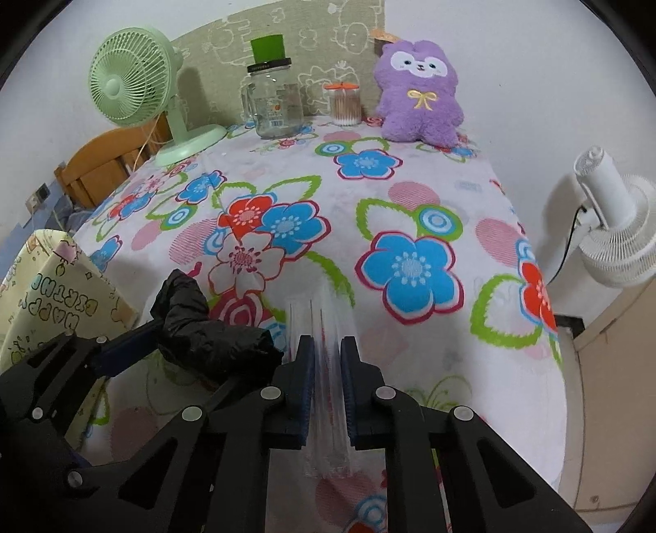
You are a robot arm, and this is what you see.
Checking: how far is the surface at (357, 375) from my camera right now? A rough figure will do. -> 9 centimetres.
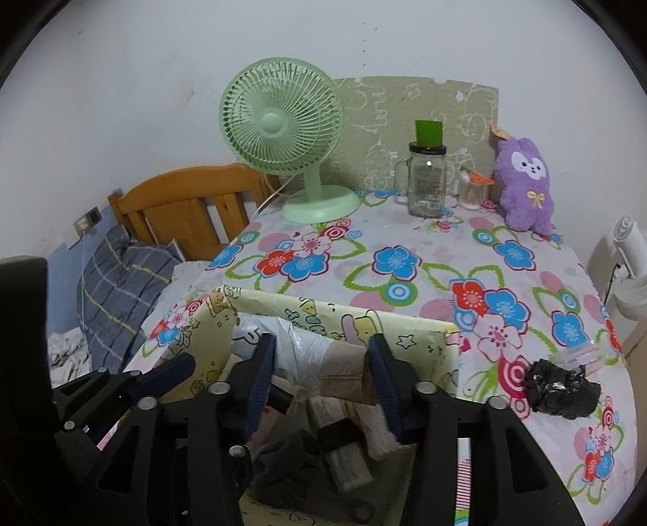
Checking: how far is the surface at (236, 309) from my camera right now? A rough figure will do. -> 21 centimetres.
